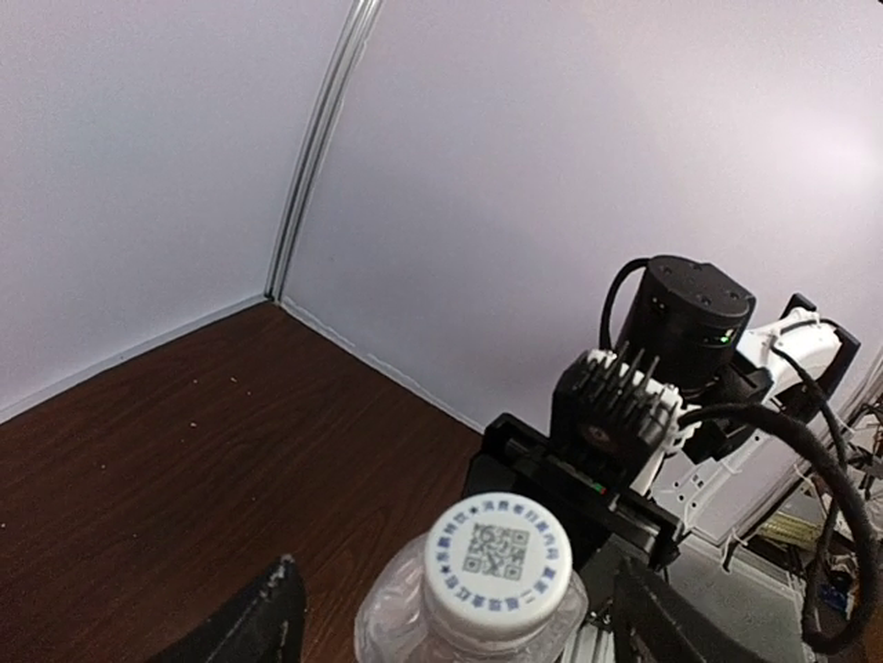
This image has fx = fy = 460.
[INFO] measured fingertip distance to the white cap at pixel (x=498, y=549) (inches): 0.8
